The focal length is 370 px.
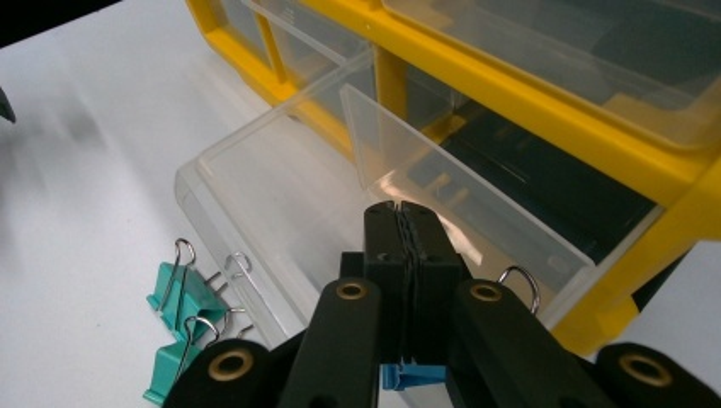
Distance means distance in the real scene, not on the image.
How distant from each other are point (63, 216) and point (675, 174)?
1.117 ft

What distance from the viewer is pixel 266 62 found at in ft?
0.980

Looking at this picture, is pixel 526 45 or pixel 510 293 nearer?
pixel 510 293

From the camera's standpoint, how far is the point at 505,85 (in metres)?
0.111

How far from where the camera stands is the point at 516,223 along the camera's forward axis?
118 mm

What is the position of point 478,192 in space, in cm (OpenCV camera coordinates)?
(3.9, -0.4, 12.3)

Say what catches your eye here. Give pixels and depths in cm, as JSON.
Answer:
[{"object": "blue clip", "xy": [412, 376], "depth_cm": 8.7}]

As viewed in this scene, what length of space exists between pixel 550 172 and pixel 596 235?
4.0cm

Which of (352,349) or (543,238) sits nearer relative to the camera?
(352,349)

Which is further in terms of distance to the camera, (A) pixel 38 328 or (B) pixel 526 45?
(A) pixel 38 328

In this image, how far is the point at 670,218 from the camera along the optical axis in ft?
0.291

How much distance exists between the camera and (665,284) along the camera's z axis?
194 mm

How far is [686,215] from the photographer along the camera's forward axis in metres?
0.085

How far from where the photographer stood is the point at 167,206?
260 mm

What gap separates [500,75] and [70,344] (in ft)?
0.848

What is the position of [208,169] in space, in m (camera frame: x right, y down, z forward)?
(-0.055, -0.013, 0.134)

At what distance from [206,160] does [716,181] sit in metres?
0.142

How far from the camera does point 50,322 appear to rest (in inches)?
8.60
